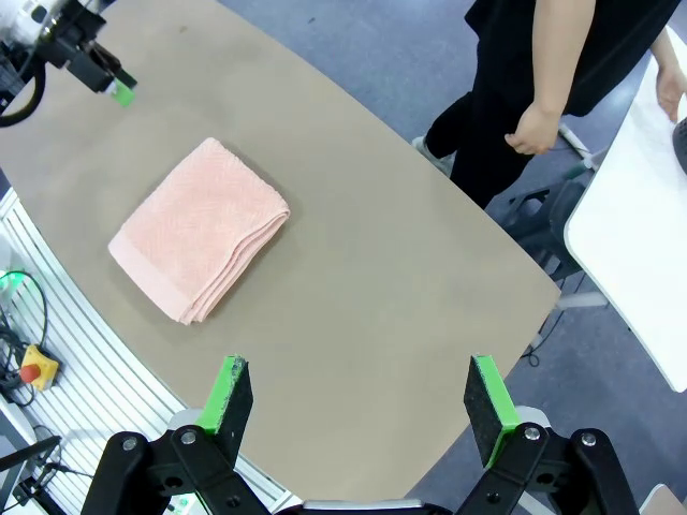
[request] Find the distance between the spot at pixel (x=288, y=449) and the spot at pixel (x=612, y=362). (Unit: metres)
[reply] About 1.858 m, straight-line.
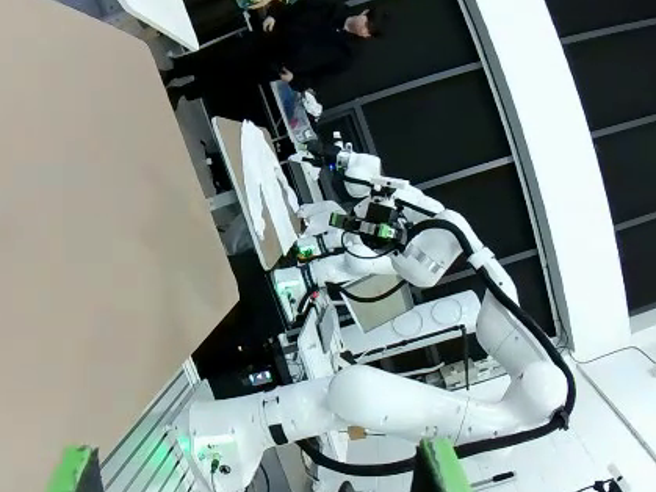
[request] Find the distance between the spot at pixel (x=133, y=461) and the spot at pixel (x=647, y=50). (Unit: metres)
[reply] About 4.627 m, straight-line.
